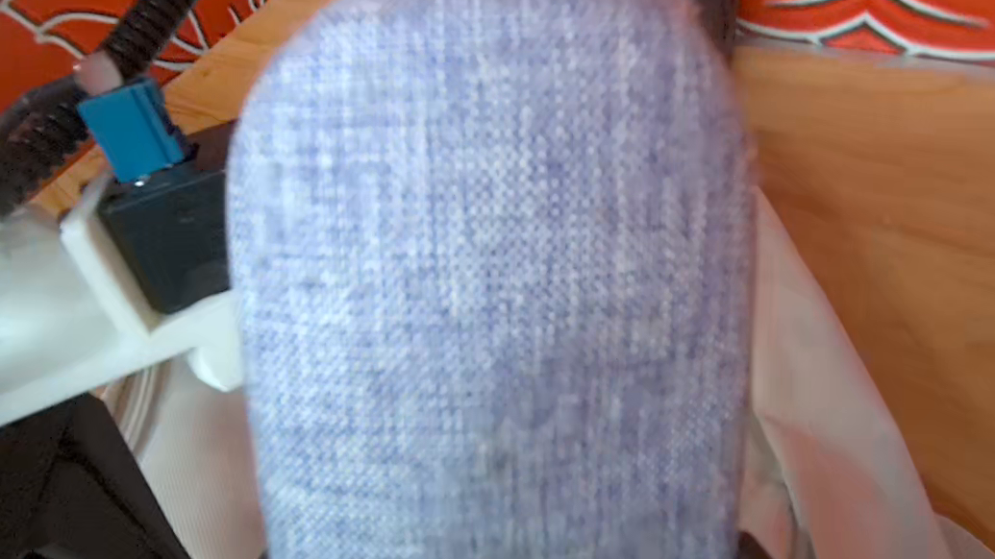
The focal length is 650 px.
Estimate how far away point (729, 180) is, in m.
0.07
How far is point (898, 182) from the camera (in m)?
0.35
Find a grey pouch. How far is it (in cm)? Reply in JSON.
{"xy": [489, 289], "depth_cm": 6.7}
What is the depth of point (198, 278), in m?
0.13
